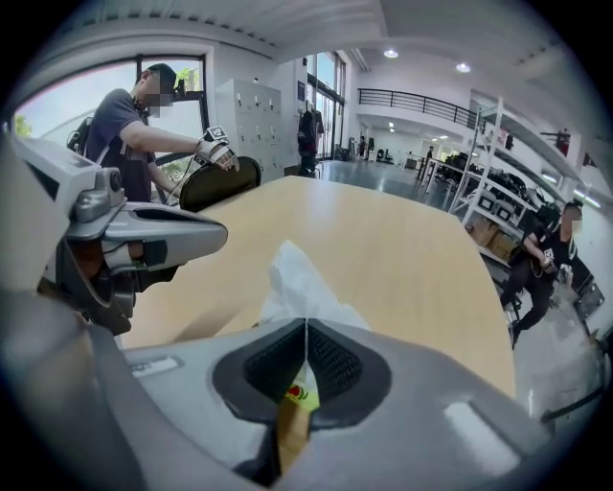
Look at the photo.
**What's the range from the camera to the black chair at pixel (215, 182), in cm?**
That's 49.1 centimetres.

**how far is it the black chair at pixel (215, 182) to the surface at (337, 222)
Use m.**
It's about 0.498 metres.

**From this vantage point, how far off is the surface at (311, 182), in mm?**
Roughly 753 millimetres from the viewpoint.

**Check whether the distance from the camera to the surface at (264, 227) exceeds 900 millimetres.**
No

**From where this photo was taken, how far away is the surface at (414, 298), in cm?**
That's 22.3 centimetres.

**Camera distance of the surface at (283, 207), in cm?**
I'd estimate 50.1 centimetres.

